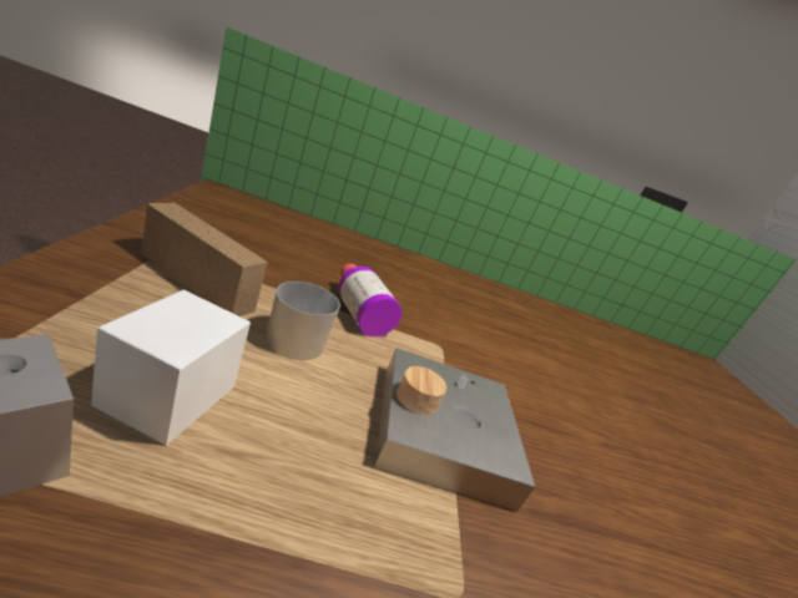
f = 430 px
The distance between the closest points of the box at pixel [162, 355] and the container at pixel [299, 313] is 79 mm.
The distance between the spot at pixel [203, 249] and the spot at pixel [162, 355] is 239 mm.
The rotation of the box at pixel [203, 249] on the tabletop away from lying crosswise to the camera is 30 deg.
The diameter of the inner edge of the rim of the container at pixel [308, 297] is 75 mm.
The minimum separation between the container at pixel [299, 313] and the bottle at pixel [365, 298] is 55 mm.
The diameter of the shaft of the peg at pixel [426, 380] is 47 mm.
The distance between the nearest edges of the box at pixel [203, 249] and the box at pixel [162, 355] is 101 mm.
